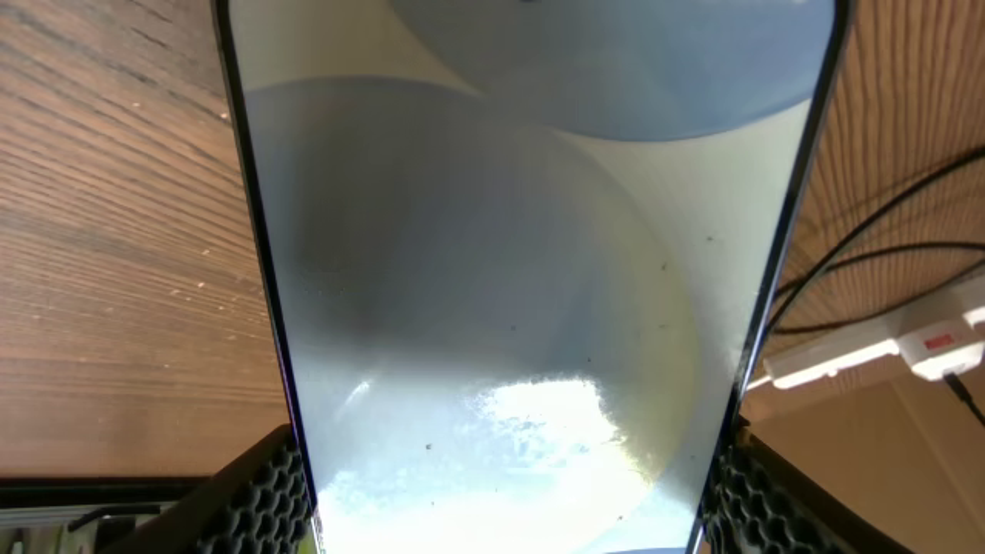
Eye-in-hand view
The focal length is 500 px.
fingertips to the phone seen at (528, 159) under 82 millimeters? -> Yep
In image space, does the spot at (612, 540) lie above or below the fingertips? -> Below
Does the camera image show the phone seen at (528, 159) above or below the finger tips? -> Above
